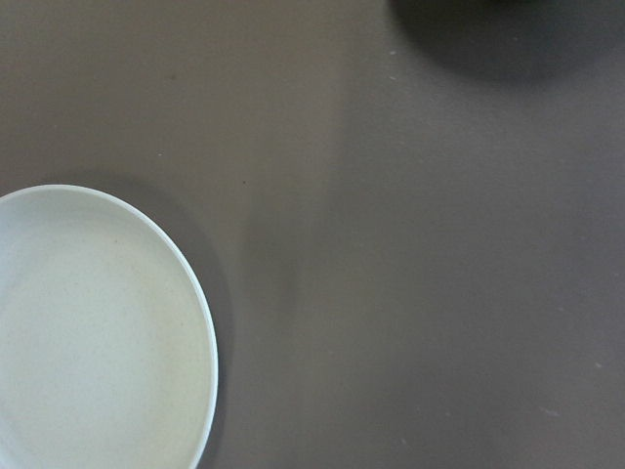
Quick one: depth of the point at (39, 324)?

28.2 cm.

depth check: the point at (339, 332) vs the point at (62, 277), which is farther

The point at (62, 277).

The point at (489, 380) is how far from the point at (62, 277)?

25.5 cm.

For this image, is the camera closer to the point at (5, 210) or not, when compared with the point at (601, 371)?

No.

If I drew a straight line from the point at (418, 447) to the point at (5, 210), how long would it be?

27.3 cm.

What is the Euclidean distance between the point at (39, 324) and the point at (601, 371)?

31.7 cm.

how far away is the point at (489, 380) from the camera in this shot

22.7 cm.

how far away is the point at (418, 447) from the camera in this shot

23.1 cm.

